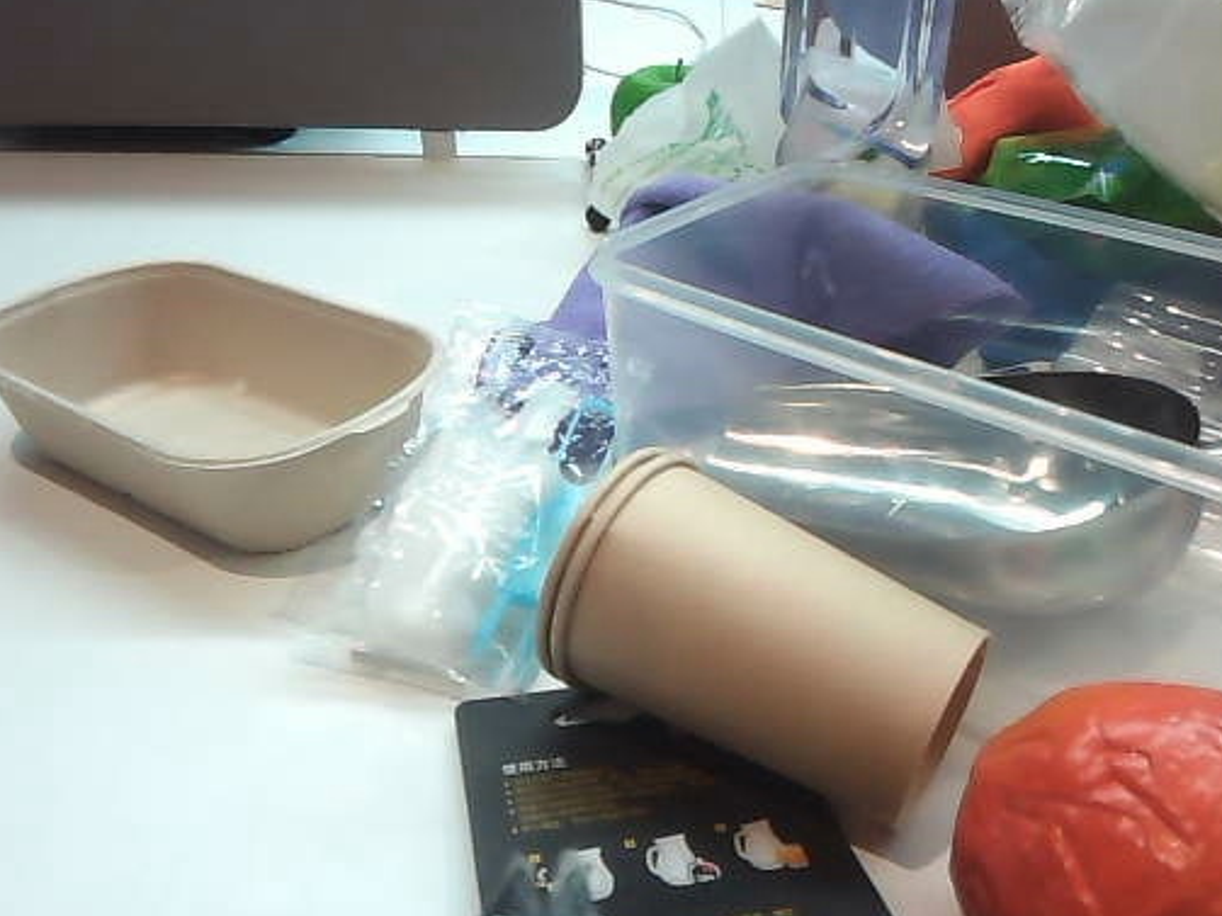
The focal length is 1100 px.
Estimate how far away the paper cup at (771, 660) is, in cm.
27.7
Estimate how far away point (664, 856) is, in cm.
26.2
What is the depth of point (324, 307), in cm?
43.0
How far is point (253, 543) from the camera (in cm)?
36.3
